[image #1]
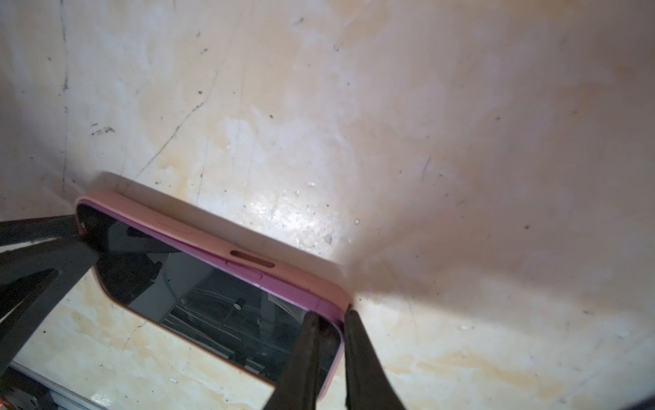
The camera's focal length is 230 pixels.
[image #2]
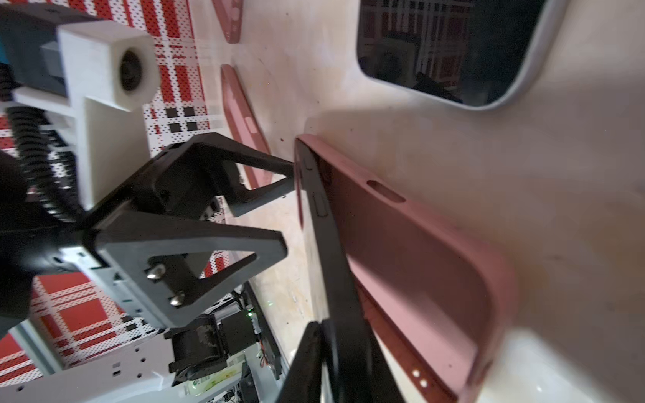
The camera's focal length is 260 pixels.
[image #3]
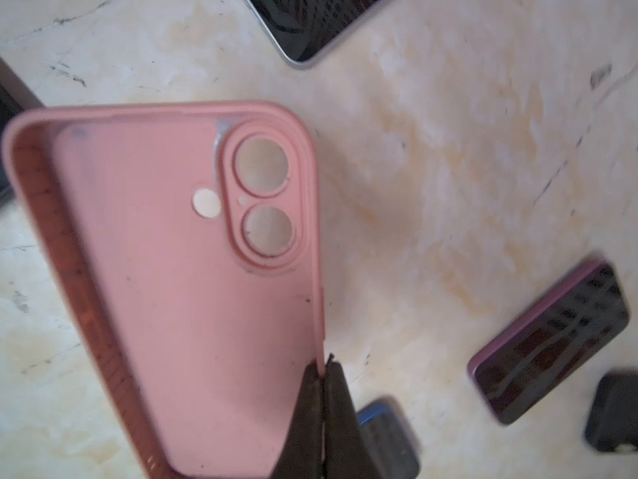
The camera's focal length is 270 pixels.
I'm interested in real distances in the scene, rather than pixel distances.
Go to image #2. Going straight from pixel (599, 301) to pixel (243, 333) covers 19.6 in.
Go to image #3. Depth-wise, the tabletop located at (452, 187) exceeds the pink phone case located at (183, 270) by 3.7 in.
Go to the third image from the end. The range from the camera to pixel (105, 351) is 7.5 in.
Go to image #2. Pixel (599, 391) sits 2.6 in from the camera.
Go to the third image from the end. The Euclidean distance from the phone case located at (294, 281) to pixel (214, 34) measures 3.7 in.
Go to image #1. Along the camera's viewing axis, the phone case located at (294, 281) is 4.0 in out.
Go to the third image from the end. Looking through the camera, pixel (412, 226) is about 3.5 in away.
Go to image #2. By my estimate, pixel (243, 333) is 18.5 in from the camera.
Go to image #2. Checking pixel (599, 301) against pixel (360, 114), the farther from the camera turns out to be pixel (360, 114).
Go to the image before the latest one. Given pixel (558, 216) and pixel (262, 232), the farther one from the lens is pixel (262, 232).
